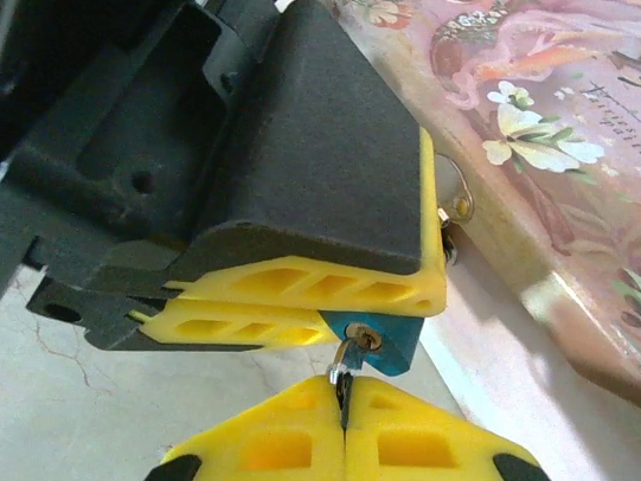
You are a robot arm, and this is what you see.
Q: Along the camera's depth axis, how much farther is the spot at (610,465) than the spot at (231,435)? (in mm)
A: 27
Q: How far does the camera sit from the spot at (341,401)? (in mm)
A: 81
Q: Which one is closer up, the spot at (288,301) or the spot at (484,122)?
A: spot at (288,301)
Q: Roughly how far is the spot at (341,401) from the spot at (24,350) in the actual scene? (in mm)
A: 135
Q: For the spot at (258,218) and the spot at (24,350), whose distance to the camera is larger?
A: spot at (24,350)
Q: Between the spot at (610,465) and the spot at (258,218), how far is it? (in mm)
A: 97
